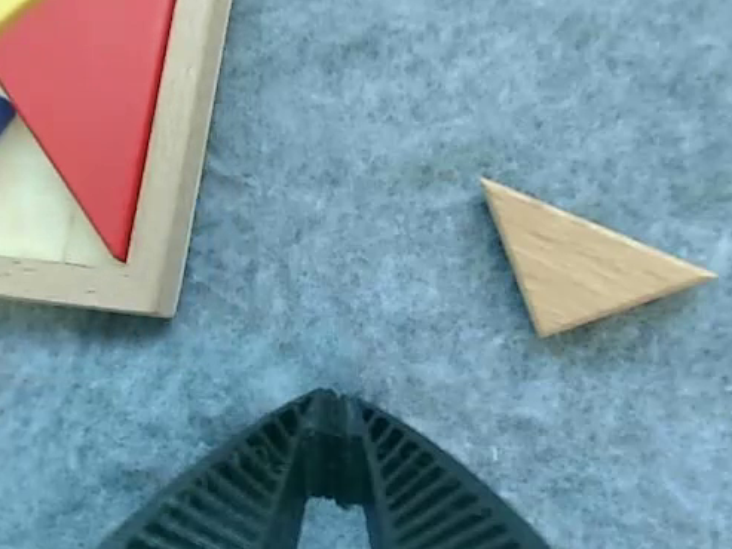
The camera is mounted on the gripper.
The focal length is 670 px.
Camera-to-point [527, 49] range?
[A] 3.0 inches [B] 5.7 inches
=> B
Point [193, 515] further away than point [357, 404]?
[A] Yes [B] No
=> B
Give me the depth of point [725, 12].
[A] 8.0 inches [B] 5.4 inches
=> B
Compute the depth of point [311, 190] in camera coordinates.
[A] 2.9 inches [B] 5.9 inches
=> B
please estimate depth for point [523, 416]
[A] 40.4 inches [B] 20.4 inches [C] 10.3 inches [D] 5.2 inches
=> D
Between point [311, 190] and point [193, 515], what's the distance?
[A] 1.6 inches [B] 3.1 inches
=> B
